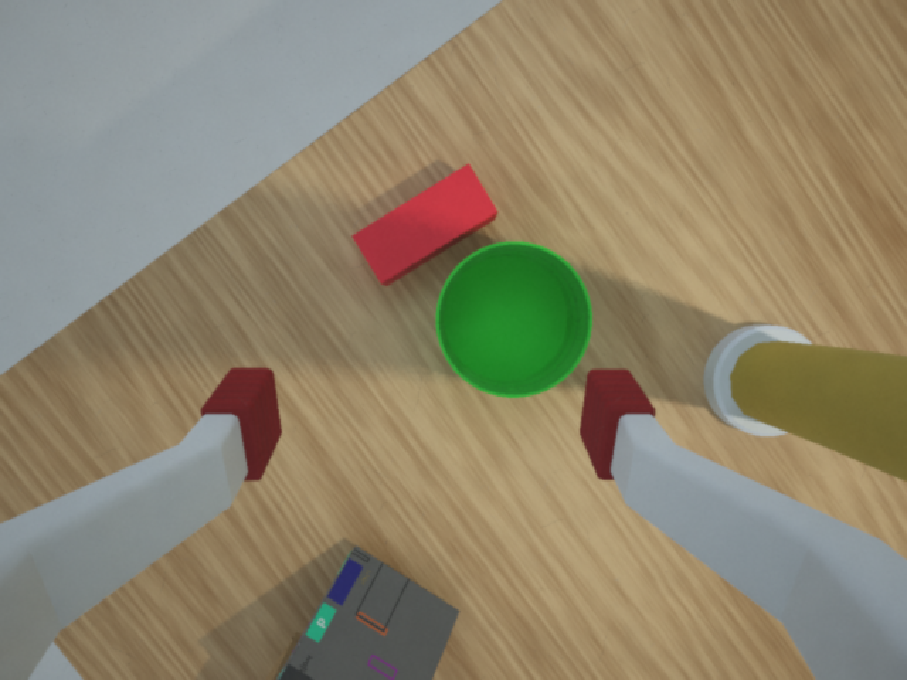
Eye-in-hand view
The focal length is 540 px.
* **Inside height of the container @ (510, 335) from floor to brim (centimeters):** 6.1
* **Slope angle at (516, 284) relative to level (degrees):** 0
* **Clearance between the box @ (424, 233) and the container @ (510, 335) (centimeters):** 1.8
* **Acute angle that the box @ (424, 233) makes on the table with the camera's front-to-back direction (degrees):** 58
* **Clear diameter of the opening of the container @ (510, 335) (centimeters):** 10.7
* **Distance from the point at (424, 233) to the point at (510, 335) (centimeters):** 11.1
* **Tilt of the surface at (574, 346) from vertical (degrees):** 2
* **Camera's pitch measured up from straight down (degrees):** 3
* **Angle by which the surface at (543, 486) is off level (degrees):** 0
